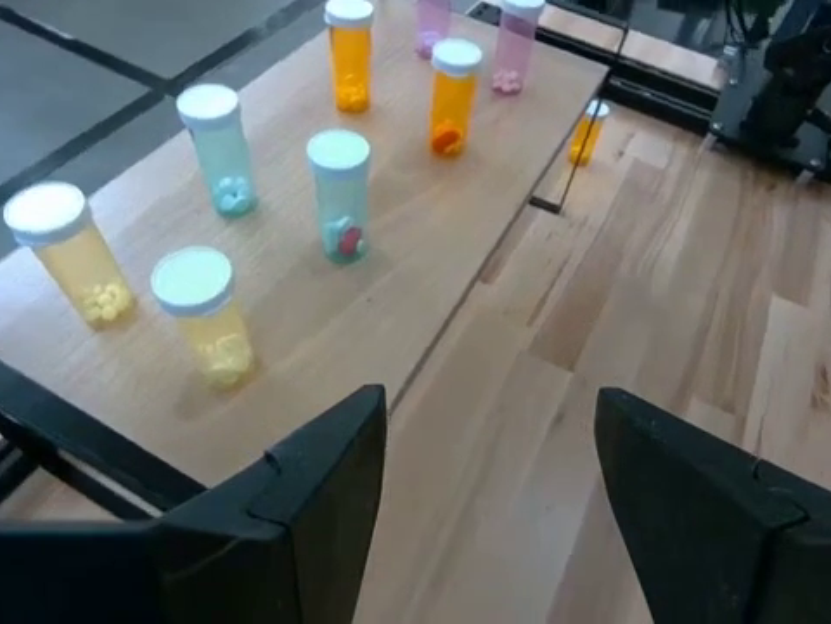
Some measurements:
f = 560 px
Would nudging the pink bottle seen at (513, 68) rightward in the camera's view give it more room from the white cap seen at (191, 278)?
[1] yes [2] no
[1]
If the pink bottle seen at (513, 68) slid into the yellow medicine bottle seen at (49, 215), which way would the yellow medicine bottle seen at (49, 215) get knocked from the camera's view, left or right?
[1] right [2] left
[2]
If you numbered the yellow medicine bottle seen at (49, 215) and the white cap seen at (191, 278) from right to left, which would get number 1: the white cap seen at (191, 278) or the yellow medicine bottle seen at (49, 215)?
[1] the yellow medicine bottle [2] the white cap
[2]
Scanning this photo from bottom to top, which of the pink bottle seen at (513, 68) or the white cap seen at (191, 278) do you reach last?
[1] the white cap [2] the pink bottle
[2]
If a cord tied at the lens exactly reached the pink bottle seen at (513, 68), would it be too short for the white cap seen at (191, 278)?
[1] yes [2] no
[2]
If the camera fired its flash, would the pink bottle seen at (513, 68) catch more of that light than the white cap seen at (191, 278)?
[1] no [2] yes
[1]
